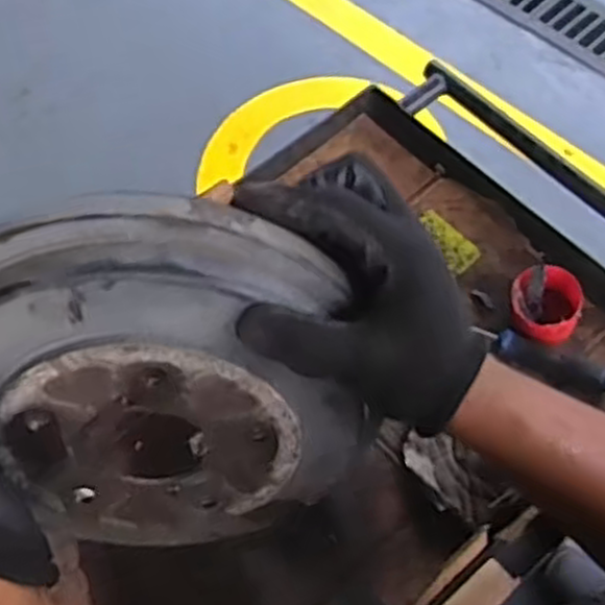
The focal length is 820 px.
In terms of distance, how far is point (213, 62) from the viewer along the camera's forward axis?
6.978 feet

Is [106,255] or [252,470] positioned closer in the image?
[106,255]

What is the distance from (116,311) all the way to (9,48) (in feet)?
6.555

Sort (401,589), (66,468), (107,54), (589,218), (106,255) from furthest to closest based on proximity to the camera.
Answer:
(107,54) → (589,218) → (401,589) → (66,468) → (106,255)

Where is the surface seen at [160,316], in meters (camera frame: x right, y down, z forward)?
(-0.065, 0.006, 0.387)

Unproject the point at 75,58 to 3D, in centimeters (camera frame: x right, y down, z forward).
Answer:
(-57.5, -62.1, 213.6)

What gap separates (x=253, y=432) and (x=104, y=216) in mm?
137

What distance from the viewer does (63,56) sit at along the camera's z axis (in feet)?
7.009

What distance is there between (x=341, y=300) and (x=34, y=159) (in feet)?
5.806

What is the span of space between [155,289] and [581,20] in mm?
1972

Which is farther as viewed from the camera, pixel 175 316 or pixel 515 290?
pixel 515 290

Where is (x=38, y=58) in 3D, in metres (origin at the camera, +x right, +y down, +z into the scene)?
(-0.668, -0.618, 2.135)

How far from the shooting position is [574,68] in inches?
76.07

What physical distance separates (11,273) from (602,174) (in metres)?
1.609

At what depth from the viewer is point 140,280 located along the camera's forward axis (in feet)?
1.235

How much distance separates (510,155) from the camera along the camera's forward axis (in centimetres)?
89.9

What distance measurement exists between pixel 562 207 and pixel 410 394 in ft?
1.764

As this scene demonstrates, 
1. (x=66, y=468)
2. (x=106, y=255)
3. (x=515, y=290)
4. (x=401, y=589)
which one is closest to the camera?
(x=106, y=255)

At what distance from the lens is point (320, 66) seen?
2027 millimetres

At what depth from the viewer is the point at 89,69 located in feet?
6.939

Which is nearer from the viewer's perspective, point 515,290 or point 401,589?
point 401,589

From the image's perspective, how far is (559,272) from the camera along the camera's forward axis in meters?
0.767

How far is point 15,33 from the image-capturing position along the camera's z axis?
2.185 metres
